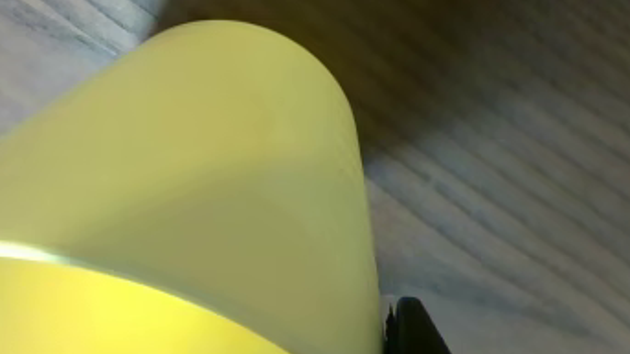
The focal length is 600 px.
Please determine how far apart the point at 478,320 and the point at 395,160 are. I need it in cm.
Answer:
6.0 centimetres
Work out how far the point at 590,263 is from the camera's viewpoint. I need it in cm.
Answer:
15.3 centimetres
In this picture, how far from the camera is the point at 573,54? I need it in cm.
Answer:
12.1 centimetres
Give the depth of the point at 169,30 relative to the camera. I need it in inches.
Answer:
5.0 inches
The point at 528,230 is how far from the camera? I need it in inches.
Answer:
5.9 inches
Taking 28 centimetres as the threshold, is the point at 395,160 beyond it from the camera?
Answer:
no
